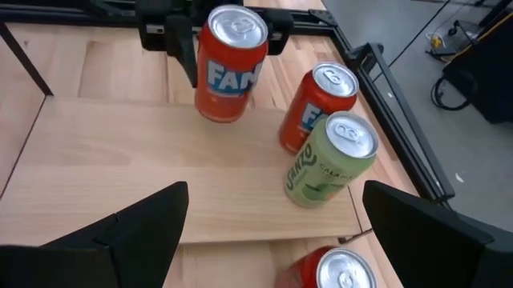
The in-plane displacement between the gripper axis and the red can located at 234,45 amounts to 28 mm to the left and 58 mm up.
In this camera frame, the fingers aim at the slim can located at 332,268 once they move down.
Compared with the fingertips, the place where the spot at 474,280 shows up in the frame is lower.
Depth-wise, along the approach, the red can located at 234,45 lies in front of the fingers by 135 mm.
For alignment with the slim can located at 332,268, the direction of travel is right.
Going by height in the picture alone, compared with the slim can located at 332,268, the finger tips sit higher.
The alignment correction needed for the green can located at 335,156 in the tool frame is 64 mm to the right and 38 mm down.
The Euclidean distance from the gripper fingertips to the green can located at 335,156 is 146 mm.
